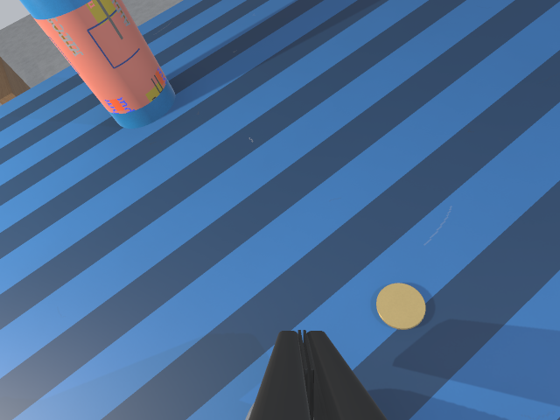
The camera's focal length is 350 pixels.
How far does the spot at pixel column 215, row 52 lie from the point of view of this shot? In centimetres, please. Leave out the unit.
30.9
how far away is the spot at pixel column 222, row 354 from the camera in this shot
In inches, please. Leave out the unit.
6.1
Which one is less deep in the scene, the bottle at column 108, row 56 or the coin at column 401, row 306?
coin
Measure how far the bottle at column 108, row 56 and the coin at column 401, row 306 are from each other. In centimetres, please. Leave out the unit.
23.0
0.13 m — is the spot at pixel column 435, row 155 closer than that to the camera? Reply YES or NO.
NO
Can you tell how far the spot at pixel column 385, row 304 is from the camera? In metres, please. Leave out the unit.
0.149
